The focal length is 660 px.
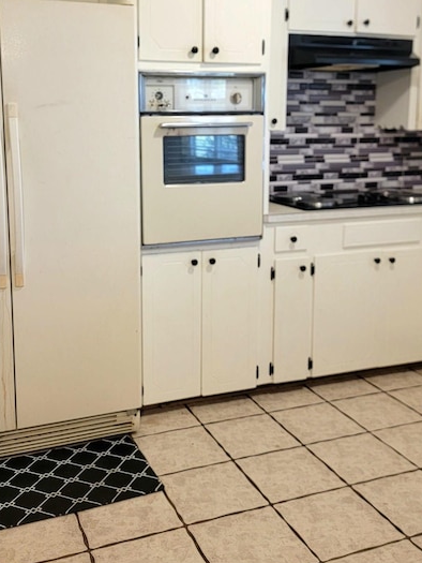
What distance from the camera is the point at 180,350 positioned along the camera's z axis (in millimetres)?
3080

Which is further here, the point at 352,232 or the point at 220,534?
the point at 352,232

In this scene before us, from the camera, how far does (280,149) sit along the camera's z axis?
3665mm

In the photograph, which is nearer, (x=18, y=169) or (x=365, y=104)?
(x=18, y=169)

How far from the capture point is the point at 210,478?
259 cm

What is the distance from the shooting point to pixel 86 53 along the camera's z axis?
97.9 inches

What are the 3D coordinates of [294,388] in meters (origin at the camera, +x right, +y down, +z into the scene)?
(0.42, 0.54, 3.43)

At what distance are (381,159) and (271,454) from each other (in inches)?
79.2

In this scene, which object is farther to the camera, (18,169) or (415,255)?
(415,255)

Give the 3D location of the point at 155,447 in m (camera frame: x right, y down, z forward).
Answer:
(-0.23, 0.69, 2.82)

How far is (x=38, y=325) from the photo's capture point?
2642 millimetres

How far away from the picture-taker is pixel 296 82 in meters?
3.63

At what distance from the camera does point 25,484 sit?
254 centimetres

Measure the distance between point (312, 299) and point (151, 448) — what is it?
1085mm

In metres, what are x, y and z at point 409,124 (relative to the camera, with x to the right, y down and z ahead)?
(1.11, -0.88, 3.66)

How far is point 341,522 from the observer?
233 cm

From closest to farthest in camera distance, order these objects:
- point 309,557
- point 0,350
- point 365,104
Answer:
point 309,557 < point 0,350 < point 365,104

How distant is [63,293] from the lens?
105 inches

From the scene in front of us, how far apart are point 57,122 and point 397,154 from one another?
229 centimetres

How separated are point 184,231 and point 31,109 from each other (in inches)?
33.8

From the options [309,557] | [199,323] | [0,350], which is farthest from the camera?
[199,323]

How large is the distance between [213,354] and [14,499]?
1101 millimetres

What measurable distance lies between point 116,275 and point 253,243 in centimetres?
73
